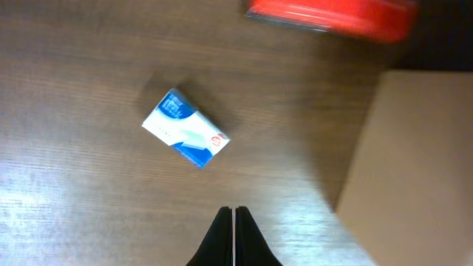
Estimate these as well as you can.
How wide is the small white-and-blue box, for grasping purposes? Around 0.030 m
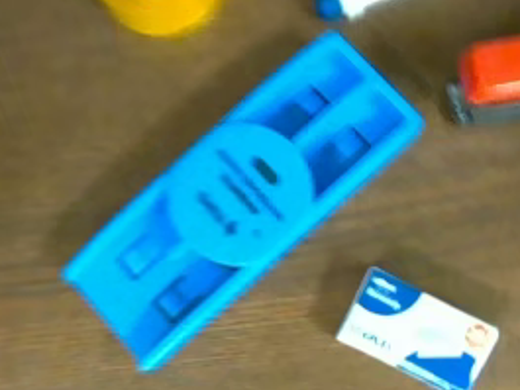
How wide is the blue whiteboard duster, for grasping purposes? Around 0.053 m
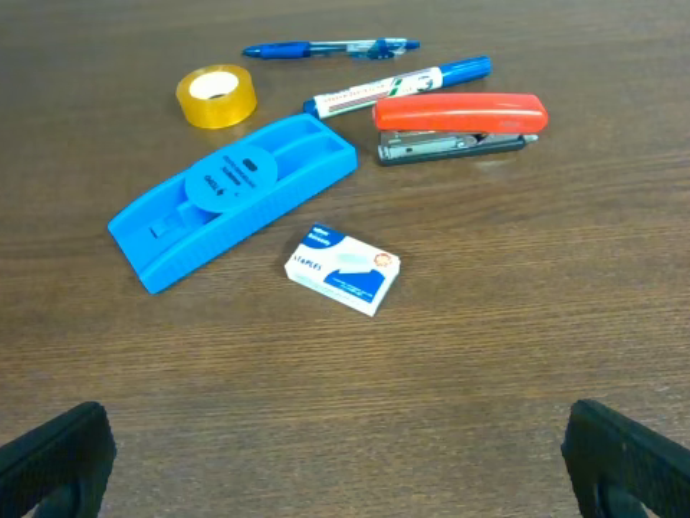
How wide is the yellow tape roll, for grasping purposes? Around 0.051 m
